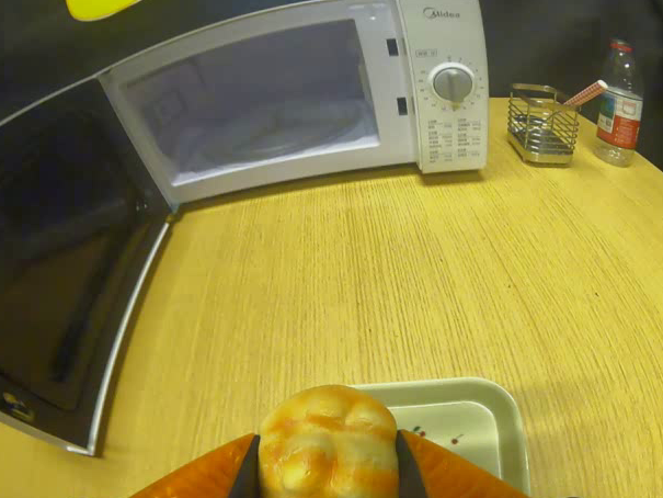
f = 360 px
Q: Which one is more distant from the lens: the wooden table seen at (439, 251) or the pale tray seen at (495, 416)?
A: the wooden table
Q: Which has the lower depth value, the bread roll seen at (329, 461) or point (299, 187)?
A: the bread roll seen at (329, 461)
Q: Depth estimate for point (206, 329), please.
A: 29.0cm
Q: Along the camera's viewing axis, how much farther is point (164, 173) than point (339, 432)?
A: 28.2cm
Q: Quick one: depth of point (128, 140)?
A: 34.3cm
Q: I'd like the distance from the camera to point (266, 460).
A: 10.8cm
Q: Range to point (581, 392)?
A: 17.8cm
